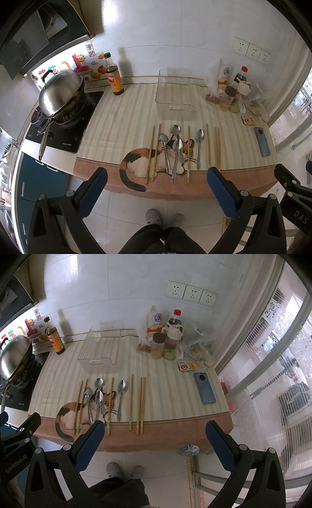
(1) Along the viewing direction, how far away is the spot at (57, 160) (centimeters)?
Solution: 42.2 cm
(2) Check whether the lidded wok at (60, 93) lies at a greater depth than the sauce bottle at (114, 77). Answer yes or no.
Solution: no
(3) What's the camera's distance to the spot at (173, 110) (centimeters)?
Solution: 44.8 cm
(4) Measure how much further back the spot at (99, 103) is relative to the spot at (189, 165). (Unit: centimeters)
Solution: 18.4 cm
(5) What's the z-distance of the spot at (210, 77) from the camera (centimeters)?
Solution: 48.5 cm
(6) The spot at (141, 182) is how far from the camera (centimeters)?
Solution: 38.1 cm
